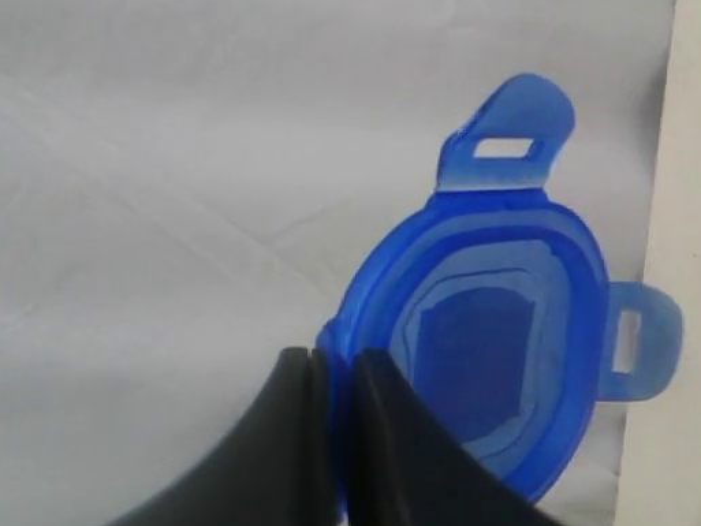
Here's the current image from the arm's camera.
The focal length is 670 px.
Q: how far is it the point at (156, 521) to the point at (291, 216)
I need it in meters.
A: 0.453 m.
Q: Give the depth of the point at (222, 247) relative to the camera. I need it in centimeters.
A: 50.3 cm.
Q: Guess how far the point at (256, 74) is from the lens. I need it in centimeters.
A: 51.4 cm.
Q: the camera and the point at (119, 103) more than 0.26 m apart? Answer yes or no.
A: Yes.
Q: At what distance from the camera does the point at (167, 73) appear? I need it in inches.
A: 19.9 in.
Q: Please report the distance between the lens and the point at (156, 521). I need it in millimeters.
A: 62 mm.
